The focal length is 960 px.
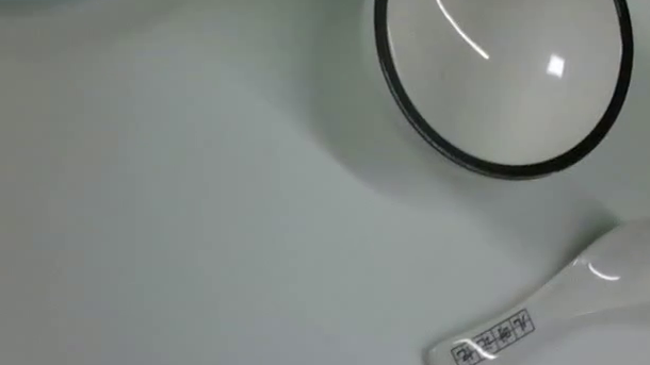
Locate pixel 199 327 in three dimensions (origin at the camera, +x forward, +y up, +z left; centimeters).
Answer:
(38.4, -5.8, 5.0)

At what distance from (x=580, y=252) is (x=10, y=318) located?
0.26 metres

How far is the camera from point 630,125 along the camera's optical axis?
0.49 m

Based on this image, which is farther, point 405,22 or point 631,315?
point 631,315

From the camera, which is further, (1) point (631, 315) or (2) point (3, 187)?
(1) point (631, 315)

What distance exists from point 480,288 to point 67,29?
21.1cm

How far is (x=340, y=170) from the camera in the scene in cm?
41.8

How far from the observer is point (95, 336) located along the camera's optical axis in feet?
1.21

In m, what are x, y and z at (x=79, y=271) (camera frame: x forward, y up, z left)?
(0.368, -0.034, 0.094)

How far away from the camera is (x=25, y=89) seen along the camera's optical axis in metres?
0.37

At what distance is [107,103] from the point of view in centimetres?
38.0

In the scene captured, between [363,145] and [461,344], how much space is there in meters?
0.10

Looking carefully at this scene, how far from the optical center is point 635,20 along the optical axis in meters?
0.50

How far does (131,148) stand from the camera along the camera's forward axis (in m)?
0.38

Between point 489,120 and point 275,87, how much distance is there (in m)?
0.09

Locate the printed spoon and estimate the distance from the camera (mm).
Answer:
[562,300], 446 mm

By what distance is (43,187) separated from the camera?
0.37 metres

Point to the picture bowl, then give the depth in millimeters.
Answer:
(503, 33), 426 millimeters
